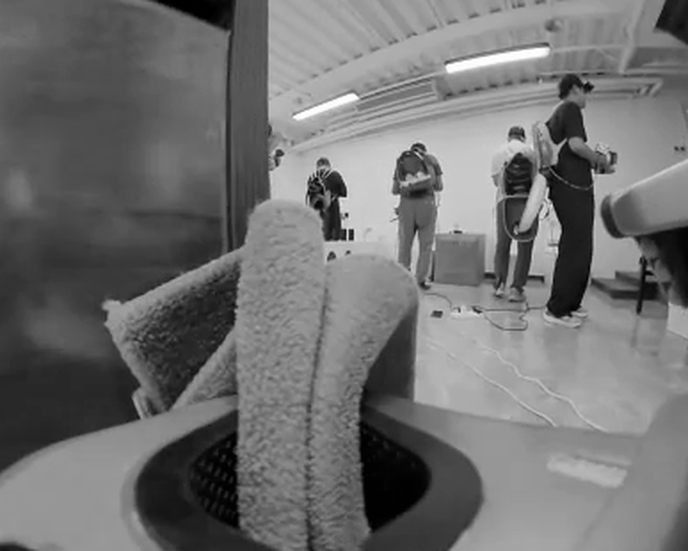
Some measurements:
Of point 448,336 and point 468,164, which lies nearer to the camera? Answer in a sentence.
Point 448,336 is closer to the camera.
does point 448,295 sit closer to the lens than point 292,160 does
Yes
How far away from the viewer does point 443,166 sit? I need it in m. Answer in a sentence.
I'd estimate 4.03 m.
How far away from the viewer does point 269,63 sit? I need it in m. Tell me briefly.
Maybe 2.82 m.
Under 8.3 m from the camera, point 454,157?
Yes
